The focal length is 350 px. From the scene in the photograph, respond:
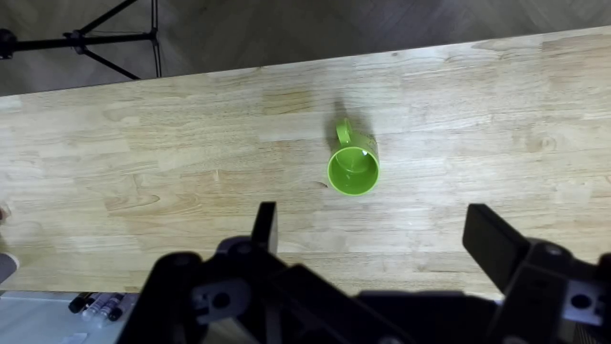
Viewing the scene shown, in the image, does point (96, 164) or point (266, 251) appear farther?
point (96, 164)

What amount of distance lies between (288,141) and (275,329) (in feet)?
1.893

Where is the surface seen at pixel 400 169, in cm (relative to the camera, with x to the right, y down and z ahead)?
(17.3, -0.7, 65.2)

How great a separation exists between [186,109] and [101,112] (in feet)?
0.611

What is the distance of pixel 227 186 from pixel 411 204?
14.61 inches

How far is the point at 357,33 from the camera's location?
1329mm

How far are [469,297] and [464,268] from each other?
2.283ft

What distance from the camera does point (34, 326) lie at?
1.715 m

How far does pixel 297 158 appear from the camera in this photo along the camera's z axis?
677 mm

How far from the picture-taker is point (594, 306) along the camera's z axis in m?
0.113

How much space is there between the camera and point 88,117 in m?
0.718

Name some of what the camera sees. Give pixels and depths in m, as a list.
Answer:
- lime-green handled mug (353, 165): 0.652 m
- light-wood tabletop (191, 158): 0.715 m

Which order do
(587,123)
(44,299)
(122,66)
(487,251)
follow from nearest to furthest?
1. (487,251)
2. (587,123)
3. (122,66)
4. (44,299)

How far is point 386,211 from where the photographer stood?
0.691 meters

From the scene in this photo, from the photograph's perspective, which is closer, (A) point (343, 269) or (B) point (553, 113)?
(B) point (553, 113)

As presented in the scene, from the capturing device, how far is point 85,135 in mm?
737

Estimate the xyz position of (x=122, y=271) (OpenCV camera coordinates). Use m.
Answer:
(-0.464, 0.246, 0.879)

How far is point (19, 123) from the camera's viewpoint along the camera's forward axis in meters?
0.753
